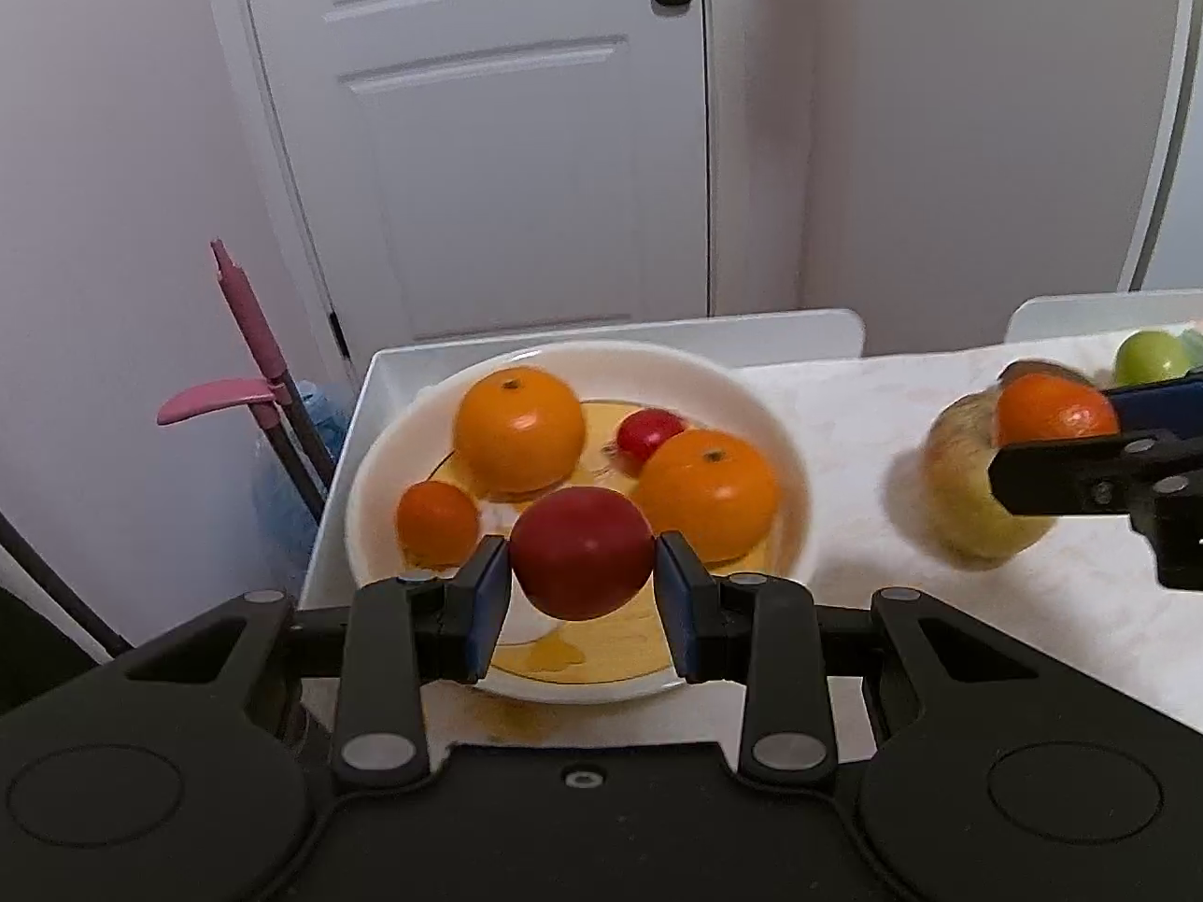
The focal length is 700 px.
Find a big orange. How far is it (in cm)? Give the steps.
Position in the image: (705, 486)
Endpoints: (651, 457), (769, 528)
Size in pixels = √((769 − 651)² + (528 − 457)²) = 138 px
Physical size ≈ 5.5 cm
Distance from the camera = focal length × physical size / size in pixels = 700 × 5.5 / 138 = 27.9 cm
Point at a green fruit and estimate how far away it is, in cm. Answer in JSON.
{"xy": [1152, 355], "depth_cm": 30.3}
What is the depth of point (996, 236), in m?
0.634
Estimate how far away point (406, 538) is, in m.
0.276
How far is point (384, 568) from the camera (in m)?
0.269
